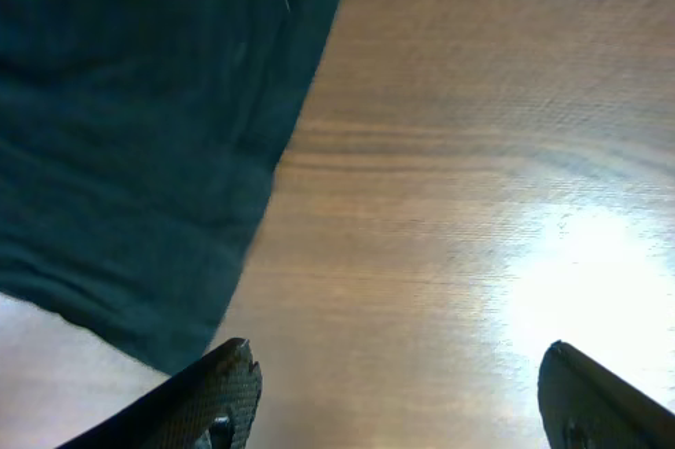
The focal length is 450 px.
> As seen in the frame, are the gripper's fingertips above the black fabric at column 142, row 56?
No
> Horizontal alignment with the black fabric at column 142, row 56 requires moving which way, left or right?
Left
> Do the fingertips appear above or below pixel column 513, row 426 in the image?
Above
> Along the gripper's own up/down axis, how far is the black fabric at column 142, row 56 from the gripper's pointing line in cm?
Up: 4.3 centimeters
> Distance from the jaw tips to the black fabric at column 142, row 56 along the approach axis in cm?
~17.0 centimeters
